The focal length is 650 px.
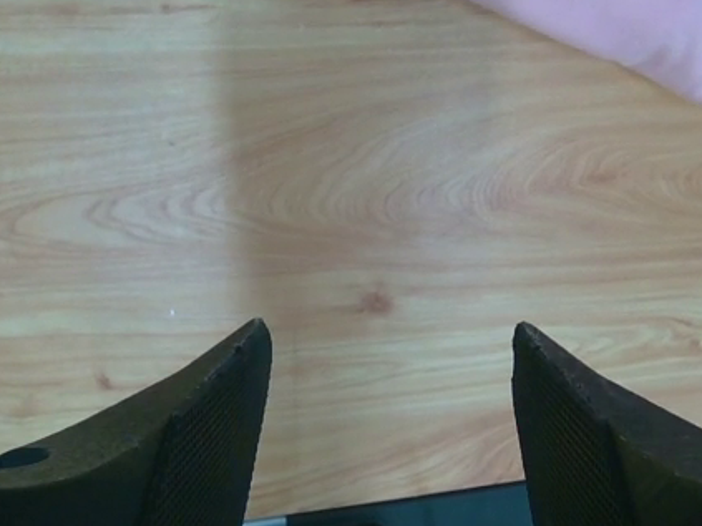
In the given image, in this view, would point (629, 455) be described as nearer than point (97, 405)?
Yes

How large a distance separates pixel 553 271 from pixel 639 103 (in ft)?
0.301

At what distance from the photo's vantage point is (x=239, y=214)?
29.2cm

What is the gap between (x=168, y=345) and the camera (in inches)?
12.08

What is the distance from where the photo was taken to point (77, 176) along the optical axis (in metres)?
0.278

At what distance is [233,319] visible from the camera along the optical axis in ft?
1.007

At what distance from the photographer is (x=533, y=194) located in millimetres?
309

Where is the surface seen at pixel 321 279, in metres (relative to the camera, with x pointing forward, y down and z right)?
(0.307, 0.008, -0.014)

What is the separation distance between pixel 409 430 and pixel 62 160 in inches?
8.25

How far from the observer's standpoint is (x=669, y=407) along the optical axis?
0.362 metres

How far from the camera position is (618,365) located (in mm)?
348

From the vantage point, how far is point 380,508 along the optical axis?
1.155ft

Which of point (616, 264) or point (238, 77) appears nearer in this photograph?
point (238, 77)

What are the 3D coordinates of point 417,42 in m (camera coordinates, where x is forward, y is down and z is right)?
(0.279, -0.096, 0.029)

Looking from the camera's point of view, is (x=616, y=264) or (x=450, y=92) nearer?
(x=450, y=92)

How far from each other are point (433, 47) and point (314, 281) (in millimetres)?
119

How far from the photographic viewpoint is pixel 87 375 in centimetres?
30.6

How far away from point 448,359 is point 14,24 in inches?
9.51

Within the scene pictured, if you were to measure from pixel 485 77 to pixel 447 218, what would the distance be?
0.220 ft

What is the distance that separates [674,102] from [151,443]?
305 millimetres

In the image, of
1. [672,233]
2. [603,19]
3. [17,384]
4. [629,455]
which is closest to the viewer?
[629,455]

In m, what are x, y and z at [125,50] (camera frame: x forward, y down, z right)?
(0.265, -0.086, -0.091)

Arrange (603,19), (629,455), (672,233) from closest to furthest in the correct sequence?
(629,455)
(603,19)
(672,233)
